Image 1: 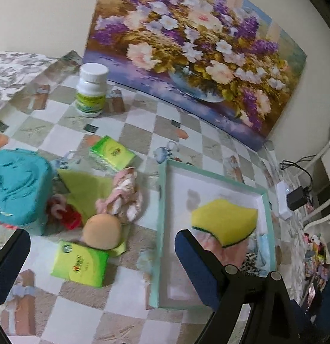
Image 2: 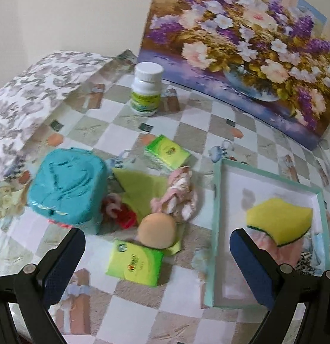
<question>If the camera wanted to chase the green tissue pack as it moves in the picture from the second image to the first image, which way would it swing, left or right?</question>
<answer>Left</answer>
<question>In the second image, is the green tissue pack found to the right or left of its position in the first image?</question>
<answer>Right</answer>
